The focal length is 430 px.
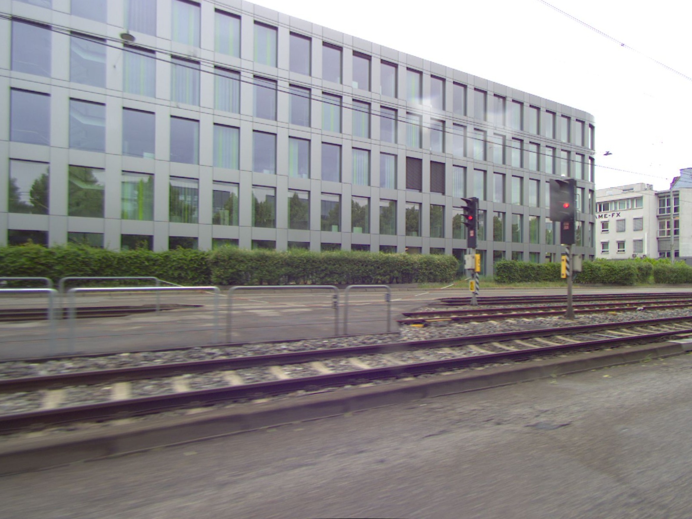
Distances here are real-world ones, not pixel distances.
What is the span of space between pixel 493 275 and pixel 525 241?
11307 millimetres

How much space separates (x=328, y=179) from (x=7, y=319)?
24.1m

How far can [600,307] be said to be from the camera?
14.0 m

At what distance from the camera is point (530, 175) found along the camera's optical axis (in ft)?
138

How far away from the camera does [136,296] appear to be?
15660mm

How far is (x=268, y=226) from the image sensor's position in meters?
28.9

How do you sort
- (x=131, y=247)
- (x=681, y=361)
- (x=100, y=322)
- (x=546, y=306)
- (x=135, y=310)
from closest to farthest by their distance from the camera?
(x=681, y=361) < (x=100, y=322) < (x=135, y=310) < (x=546, y=306) < (x=131, y=247)

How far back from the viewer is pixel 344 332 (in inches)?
308

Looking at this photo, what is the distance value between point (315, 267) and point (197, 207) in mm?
9031

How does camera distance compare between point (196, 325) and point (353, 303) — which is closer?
point (196, 325)

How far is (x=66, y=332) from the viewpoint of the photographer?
7194mm

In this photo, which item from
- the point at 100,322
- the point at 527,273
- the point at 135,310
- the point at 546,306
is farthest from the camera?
the point at 527,273

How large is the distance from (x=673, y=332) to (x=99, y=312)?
1243 centimetres

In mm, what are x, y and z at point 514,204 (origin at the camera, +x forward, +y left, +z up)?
(40590, -16277, 5083)

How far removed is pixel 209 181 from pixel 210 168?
0.80 m

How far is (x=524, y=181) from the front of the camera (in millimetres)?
41115

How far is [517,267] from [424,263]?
9.25 metres

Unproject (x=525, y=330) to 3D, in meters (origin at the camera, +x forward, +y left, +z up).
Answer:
(9.06, -3.88, -1.47)

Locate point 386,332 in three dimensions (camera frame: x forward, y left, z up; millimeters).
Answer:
(8133, -775, -1340)

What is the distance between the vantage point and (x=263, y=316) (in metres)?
9.43

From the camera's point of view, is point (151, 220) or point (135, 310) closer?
point (135, 310)

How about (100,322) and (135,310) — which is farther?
(135,310)

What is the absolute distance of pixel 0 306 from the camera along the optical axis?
459 inches
